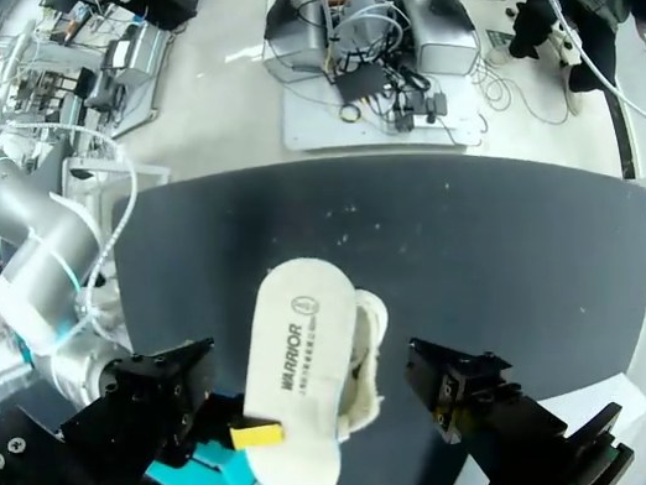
[request] Judging by depth only, is point x=274, y=105 nearer to the viewer than the insole at pixel x=310, y=364?
[reply] No
[request] Work out how far point x=509, y=356 is from the camera's viewpoint. I need it in cm.
[reply] Estimated at 28.4 cm.
[request] Report the depth value at point x=381, y=413. I need it in cm.
[reply] The depth is 34.4 cm.
[request] Which of these two is further from the camera: point x=409, y=123, point x=423, y=222?
[reply] Point x=409, y=123, I'd say.
[request] Between point x=288, y=250 and point x=365, y=82, which is at greater depth?
[reply] Point x=365, y=82, by depth.
[request] How far off is point x=409, y=123 from the insole at pixel x=310, y=364 (cm)?
[reply] Just about 91.5 cm.
